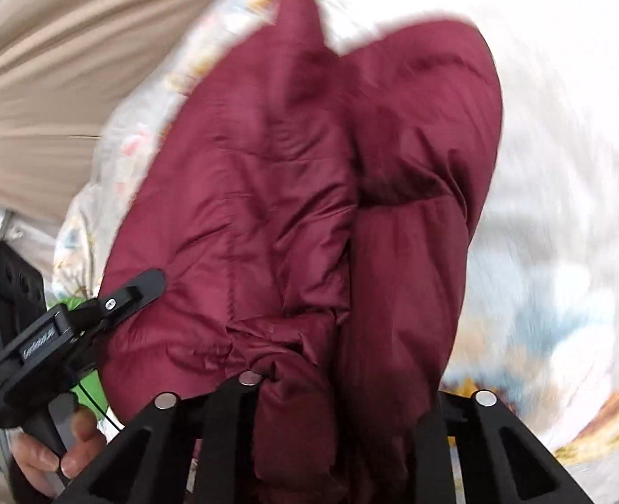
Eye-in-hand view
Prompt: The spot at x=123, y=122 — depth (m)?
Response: 0.552 m

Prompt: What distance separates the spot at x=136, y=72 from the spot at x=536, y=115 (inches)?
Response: 30.2 in

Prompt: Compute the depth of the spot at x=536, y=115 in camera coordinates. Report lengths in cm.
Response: 11.4 cm

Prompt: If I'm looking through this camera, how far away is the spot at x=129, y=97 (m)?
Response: 0.531 m

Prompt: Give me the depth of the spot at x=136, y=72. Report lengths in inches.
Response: 18.5 in

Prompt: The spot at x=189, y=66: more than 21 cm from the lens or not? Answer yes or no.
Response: Yes

